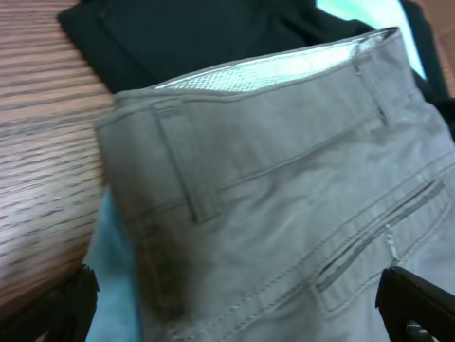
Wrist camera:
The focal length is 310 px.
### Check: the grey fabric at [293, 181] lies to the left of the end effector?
No.

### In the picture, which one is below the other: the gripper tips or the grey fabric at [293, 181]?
The gripper tips appear below the grey fabric at [293, 181] in the picture.

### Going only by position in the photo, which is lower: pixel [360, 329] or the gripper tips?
Pixel [360, 329] is lower in the photo.

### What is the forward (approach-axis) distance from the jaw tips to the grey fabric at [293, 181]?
2.2 in from the fingertips.

